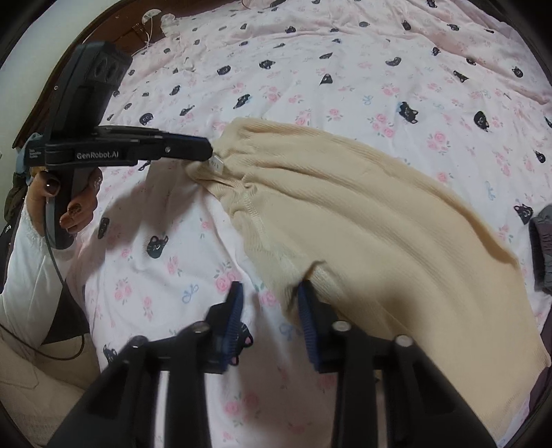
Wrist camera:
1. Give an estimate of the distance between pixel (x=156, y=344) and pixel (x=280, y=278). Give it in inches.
3.6 inches
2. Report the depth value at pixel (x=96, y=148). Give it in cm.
10.3 centimeters
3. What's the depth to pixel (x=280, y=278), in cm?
14.2 centimeters
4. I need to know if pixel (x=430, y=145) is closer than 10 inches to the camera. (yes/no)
yes
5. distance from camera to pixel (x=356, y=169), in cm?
16.4 centimeters
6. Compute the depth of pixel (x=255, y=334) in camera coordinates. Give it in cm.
14.3 centimeters
